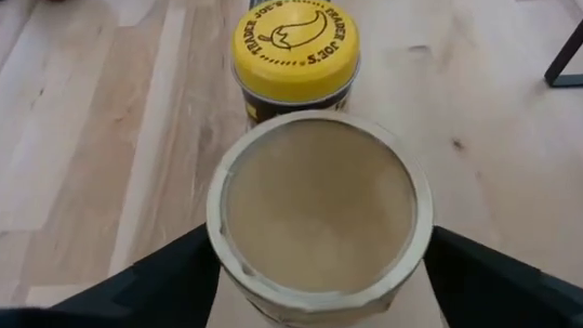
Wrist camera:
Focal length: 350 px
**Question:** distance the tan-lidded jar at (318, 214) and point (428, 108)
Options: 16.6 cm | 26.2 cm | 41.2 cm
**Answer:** 16.6 cm

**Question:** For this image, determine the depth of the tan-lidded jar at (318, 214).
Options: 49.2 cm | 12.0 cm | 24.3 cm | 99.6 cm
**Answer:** 12.0 cm

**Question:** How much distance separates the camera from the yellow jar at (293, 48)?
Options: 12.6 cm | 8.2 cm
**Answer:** 12.6 cm

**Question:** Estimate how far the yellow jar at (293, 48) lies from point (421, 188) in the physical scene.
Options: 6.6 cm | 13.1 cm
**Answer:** 6.6 cm

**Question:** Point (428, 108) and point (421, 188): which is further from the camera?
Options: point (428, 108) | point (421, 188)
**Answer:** point (428, 108)

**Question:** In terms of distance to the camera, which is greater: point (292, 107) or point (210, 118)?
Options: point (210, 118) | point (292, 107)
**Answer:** point (210, 118)

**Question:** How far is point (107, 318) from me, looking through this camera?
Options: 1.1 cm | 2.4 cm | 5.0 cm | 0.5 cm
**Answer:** 5.0 cm

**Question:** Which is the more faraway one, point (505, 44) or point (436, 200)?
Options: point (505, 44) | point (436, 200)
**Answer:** point (505, 44)

